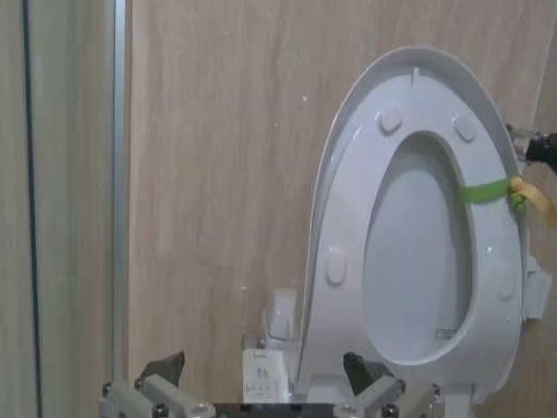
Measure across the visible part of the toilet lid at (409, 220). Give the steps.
Physical size: about 38.3 cm
Opposite edges: (311, 214), (524, 229)
Size in pixels = sqrt((524 - 311)^2 + (229 - 214)^2) = 214 px
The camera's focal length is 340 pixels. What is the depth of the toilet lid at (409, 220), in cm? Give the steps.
Distance from the camera = focal length * physical size / size in pixels = 340 * 38.3 / 214 = 60.9 cm
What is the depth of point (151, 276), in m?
0.92
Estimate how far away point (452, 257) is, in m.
0.64
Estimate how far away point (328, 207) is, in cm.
58.7
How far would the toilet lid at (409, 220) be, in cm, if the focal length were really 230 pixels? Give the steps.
Distance from the camera = focal length * physical size / size in pixels = 230 * 38.3 / 214 = 41.2 cm
